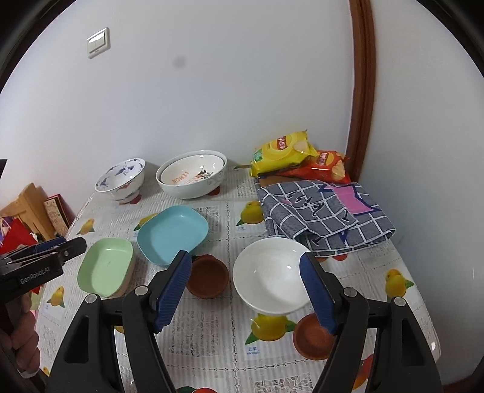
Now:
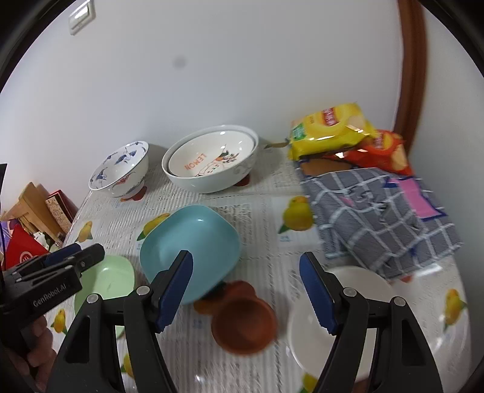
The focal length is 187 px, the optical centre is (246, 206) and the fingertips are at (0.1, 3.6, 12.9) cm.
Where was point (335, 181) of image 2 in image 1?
[280, 189]
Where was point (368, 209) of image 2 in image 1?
[303, 207]
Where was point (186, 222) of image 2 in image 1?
[171, 217]
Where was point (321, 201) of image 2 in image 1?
[265, 201]
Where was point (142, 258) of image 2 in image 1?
[139, 240]
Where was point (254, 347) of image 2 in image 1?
[214, 292]
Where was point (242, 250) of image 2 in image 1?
[210, 235]
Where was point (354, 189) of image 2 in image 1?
[293, 194]
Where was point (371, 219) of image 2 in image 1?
[305, 213]
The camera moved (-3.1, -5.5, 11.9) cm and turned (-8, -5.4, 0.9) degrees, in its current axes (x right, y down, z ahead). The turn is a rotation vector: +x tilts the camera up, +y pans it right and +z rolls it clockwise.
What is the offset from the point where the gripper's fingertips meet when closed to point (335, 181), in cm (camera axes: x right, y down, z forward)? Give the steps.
Same point in image 1: (280, 189)
Lens distortion: too large to triangulate
Estimated depth ≈ 27.1 cm
Right of the camera ≈ 14.2 cm
Down from the camera ≈ -3.9 cm
From the fingertips = (right, down, depth) − fingertips = (14.2, -3.9, 27.1) − (0.1, 3.6, 12.9) = (14.1, -7.5, 14.2) cm
Would closing now pinch that exact spot? no
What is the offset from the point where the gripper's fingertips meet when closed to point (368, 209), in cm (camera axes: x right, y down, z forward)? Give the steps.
Same point in image 1: (303, 207)
Lens distortion: too large to triangulate
Estimated depth ≈ 23.8 cm
Right of the camera ≈ 18.4 cm
Down from the camera ≈ 0.4 cm
From the fingertips = (right, down, depth) − fingertips = (18.4, 0.4, 23.8) − (0.1, 3.6, 12.9) = (18.3, -3.2, 10.9) cm
Would closing now pinch that exact spot? no
